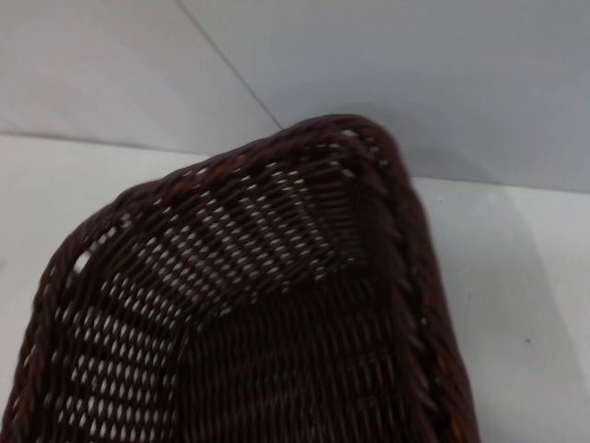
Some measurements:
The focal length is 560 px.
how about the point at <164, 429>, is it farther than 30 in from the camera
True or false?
false
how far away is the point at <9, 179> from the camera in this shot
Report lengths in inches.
about 23.0 in
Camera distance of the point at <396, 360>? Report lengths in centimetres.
about 27.5 cm
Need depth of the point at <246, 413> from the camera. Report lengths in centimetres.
about 29.7 cm
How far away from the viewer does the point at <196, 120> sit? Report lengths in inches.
about 15.5 in
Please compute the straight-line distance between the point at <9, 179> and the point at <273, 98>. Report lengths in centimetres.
about 38.8 cm
